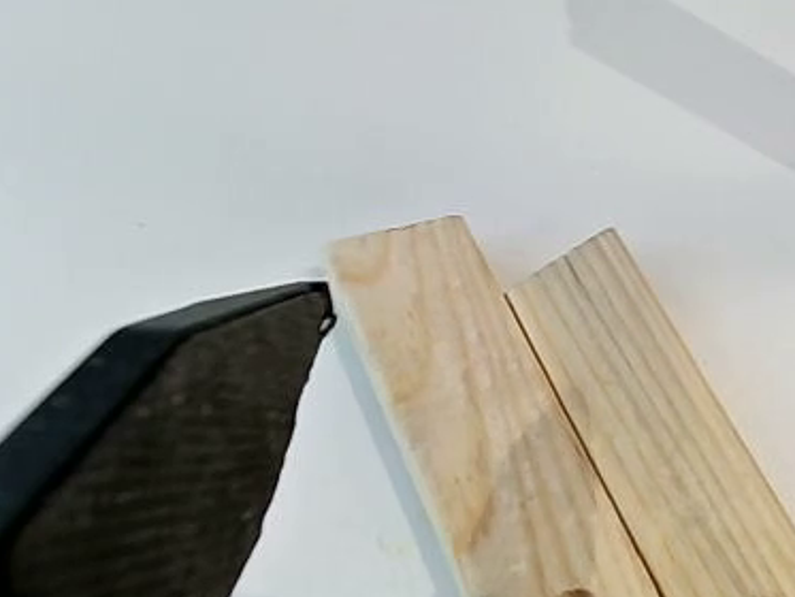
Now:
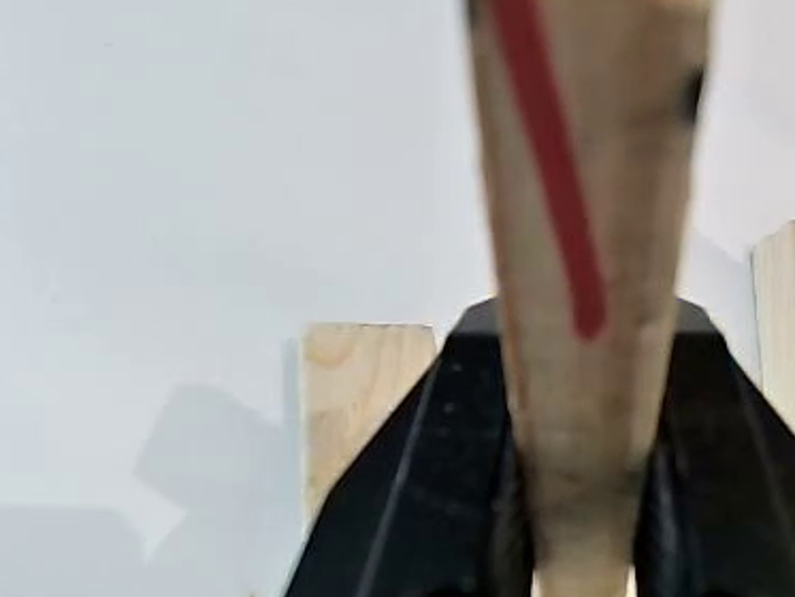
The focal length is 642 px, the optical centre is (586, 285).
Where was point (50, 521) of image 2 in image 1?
hidden
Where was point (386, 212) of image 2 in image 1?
[455, 92]
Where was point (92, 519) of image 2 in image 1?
hidden
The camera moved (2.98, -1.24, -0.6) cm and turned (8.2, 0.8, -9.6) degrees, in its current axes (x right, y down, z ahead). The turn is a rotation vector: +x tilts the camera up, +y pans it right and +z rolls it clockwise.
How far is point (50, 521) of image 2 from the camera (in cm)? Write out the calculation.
Match in image 1: hidden, so can't triangulate
Estimated depth ≈ 14.3 cm
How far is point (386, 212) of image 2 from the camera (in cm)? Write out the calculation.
Match in image 1: (455, 92)
Lens distortion: small
Without the rotation = (455, 92) rotated by (-8.2, -0.8, 9.6) degrees = (476, 169)
Disparity in x = 476 - 386 = 90 px
Pixels from centre = 476 - 586 = -110 px
Depth = (focal length * move right - pixels from centre * move ahead) / disparity = (642 * 2.98 - (-110) * (-0.6)) / 90 = (1913.16 - 66) / 90 = 1847.16 / 90 = 20.5 cm
